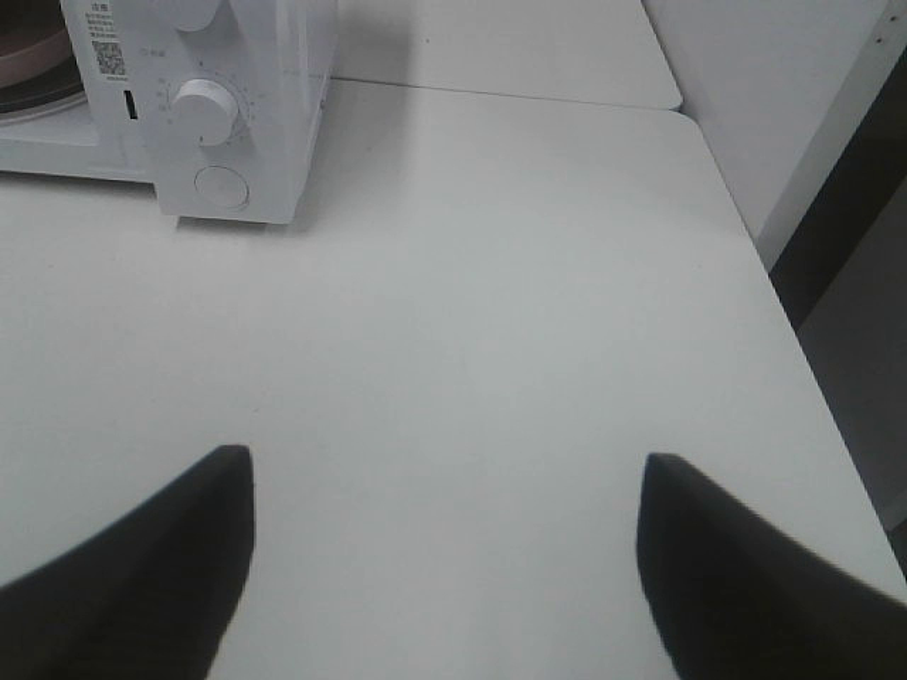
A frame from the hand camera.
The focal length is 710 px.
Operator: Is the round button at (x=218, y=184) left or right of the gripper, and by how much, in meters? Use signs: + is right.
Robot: -0.156
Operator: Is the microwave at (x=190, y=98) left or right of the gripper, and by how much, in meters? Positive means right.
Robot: -0.151
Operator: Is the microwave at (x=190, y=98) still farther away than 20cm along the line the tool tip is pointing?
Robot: Yep.
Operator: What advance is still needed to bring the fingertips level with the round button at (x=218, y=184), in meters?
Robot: 0.391
